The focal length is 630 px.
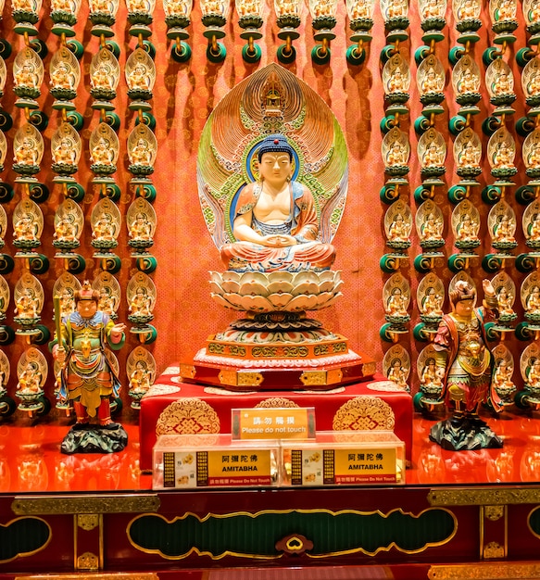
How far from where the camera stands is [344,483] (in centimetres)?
240

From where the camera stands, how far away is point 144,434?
8.69ft

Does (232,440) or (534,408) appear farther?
(534,408)

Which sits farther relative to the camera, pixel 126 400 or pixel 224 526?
pixel 126 400

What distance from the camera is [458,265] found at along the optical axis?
141 inches

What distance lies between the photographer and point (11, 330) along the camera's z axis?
11.4 ft

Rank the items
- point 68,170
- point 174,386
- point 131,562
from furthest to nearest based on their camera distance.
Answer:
point 68,170 > point 174,386 > point 131,562

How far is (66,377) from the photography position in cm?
283

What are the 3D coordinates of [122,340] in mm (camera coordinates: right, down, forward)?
(-669, 229, 2873)

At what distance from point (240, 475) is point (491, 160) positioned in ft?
7.55

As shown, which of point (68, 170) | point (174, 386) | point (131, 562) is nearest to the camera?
point (131, 562)

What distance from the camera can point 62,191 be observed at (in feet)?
11.7

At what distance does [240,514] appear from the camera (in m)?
2.41

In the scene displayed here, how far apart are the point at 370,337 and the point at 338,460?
1.40 metres

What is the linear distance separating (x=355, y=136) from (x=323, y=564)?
235cm

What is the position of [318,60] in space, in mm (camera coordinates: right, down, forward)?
(278, -1325, 3656)

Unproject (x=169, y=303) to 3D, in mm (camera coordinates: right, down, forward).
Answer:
(-580, 78, 3670)

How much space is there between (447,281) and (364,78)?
1.28m

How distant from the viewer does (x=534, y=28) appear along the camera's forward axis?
3469 millimetres

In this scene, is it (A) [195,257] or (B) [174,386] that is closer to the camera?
(B) [174,386]

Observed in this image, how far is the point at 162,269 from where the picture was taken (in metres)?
3.66

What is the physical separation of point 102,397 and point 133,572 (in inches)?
31.4

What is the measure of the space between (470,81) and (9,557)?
126 inches
